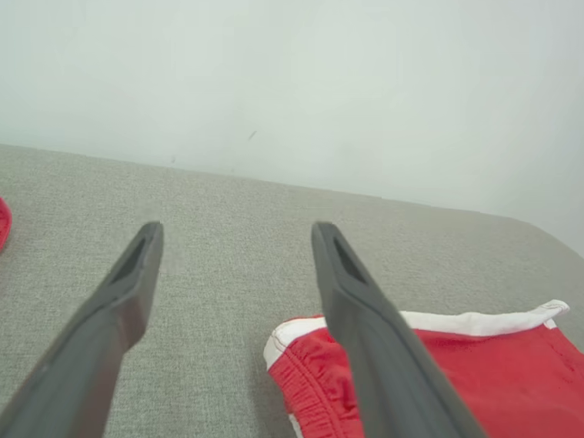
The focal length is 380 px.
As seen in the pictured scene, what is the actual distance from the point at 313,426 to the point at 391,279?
20.3 cm

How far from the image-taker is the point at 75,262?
0.787 feet

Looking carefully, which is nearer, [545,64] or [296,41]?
[296,41]

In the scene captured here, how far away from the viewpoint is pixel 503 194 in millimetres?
887

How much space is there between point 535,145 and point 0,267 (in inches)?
36.65

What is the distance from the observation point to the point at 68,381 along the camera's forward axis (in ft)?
0.194

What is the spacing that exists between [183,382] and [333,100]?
0.511m

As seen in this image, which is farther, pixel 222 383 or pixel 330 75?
pixel 330 75

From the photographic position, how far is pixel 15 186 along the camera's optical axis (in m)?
0.288

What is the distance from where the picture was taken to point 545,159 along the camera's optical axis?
86.4 cm

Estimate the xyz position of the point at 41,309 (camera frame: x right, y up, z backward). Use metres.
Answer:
(-0.147, -0.054, -0.205)

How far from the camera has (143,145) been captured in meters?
0.547

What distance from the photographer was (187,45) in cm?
48.7

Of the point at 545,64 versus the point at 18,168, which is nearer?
the point at 18,168

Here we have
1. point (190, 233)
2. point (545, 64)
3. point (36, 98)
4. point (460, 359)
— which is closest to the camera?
point (460, 359)

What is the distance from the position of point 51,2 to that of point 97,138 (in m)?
0.186

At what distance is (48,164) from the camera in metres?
0.337

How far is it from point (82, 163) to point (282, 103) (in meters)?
0.329

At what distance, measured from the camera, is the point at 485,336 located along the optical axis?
0.296 m

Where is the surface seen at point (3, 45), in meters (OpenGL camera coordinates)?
(-0.364, 0.220, -0.407)

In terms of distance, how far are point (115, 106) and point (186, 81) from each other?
109mm

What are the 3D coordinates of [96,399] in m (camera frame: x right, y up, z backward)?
(-0.035, -0.032, -0.064)

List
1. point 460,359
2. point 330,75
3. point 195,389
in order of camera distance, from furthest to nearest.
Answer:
1. point 330,75
2. point 460,359
3. point 195,389
